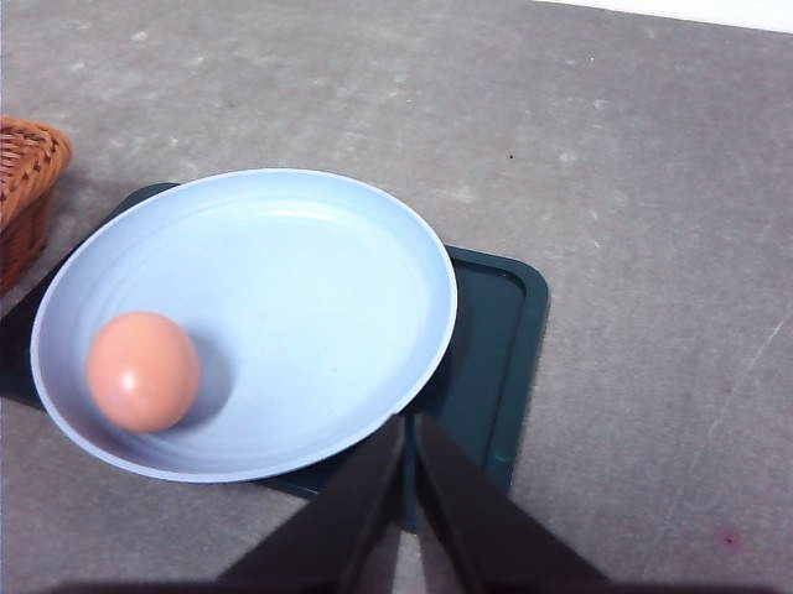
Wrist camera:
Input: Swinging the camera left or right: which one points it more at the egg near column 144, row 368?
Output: Left
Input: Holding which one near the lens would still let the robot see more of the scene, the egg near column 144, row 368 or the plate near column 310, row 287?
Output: The egg
